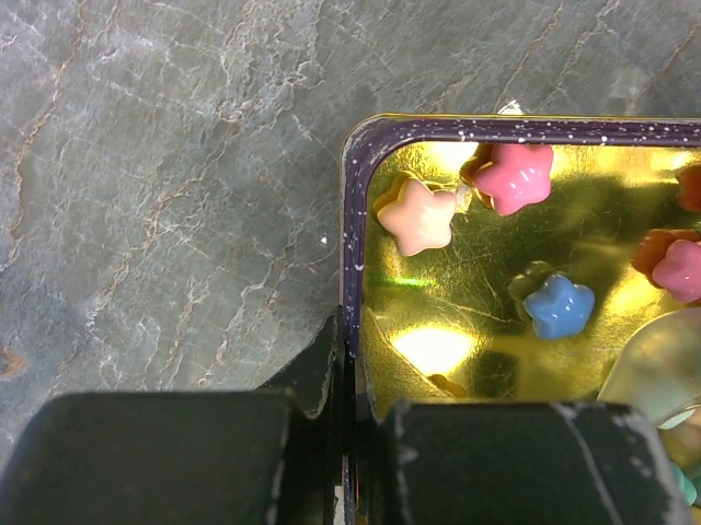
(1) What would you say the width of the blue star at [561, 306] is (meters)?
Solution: 0.025 m
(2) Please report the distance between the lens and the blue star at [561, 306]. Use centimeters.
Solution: 15.8 cm
